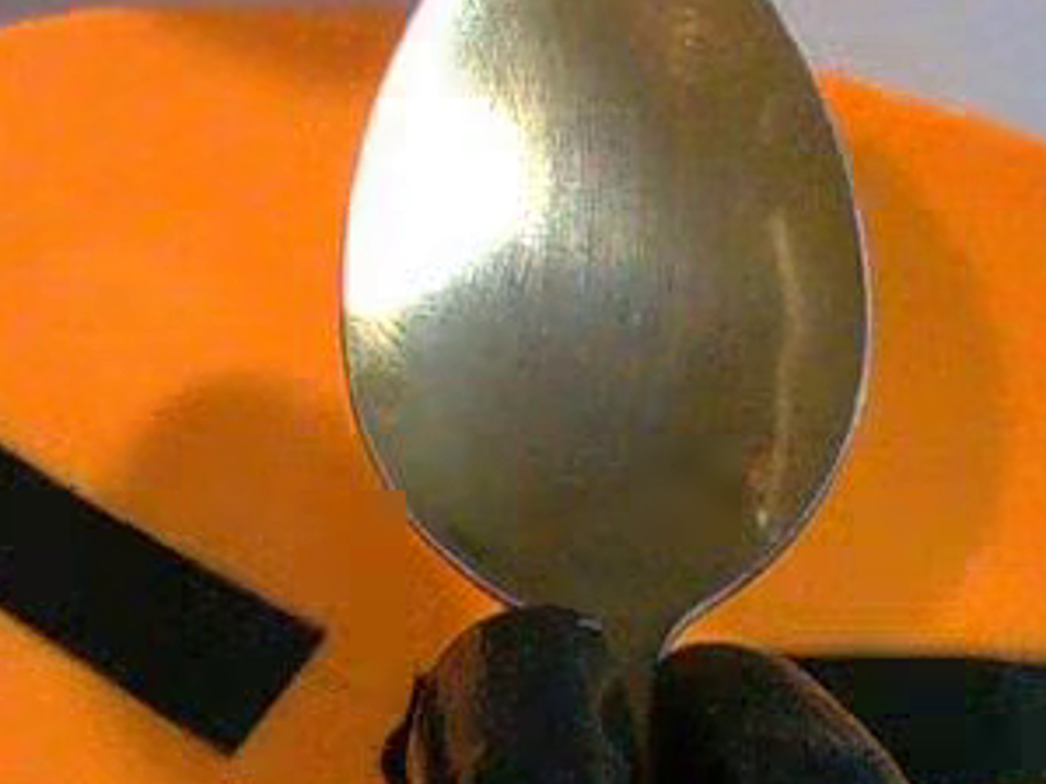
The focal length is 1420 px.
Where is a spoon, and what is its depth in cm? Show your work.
Pixel: (606, 267)
Opposite edges: (389, 77), (837, 468)
Span in pixels = sqrt((837 - 389)^2 + (468 - 77)^2) = 595 px
Actual span: about 4.9 cm
Depth = focal length * actual span / span in pixels = 1420 * 4.9 / 595 = 11.7 cm
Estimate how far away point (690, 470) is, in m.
0.116
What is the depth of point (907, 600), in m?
0.137
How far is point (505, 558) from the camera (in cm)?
11.6
